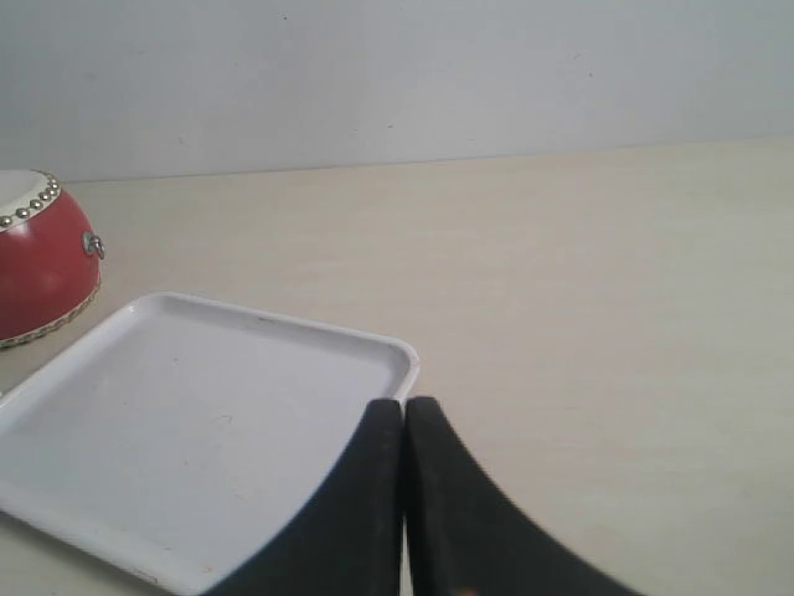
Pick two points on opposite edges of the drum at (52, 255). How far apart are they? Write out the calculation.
Real size ≈ 12.0 cm
Edge pixels: (52, 176), (52, 329)
Size in pixels = 329 - 176 = 153 px
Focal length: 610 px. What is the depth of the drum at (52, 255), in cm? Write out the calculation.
Depth = focal length * real size / size in pixels = 610 * 12.0 / 153 = 47.8 cm
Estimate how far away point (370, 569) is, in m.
0.065
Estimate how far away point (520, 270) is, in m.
0.491
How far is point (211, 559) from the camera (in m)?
0.306
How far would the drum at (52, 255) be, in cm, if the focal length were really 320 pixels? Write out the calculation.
Depth = focal length * real size / size in pixels = 320 * 12.0 / 153 = 25.1 cm
